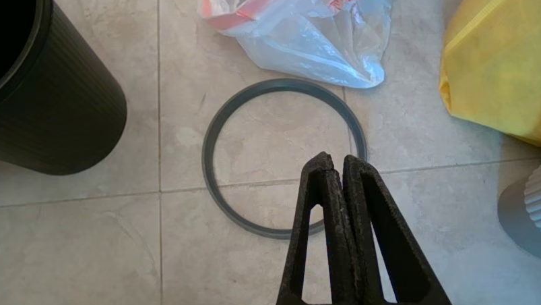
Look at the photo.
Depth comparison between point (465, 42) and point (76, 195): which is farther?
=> point (76, 195)
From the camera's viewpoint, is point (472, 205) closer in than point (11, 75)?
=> No
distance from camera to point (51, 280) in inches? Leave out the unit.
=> 26.3
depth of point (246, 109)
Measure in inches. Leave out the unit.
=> 28.1
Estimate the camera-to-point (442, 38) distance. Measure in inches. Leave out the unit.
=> 28.0
